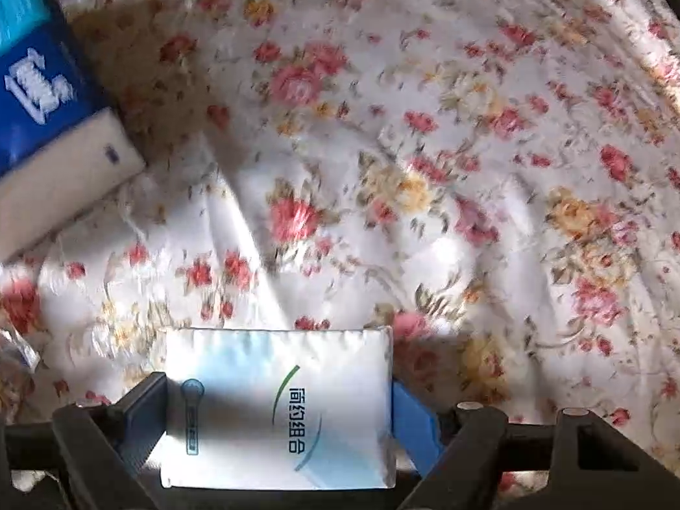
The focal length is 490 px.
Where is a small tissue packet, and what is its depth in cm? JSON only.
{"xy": [264, 409], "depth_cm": 12.4}
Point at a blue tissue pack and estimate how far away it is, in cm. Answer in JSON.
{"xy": [23, 139], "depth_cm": 17.0}
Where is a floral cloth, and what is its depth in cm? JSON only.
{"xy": [401, 89], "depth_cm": 23.9}
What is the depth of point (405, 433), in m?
0.113
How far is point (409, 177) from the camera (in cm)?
21.5
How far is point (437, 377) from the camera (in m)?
0.176
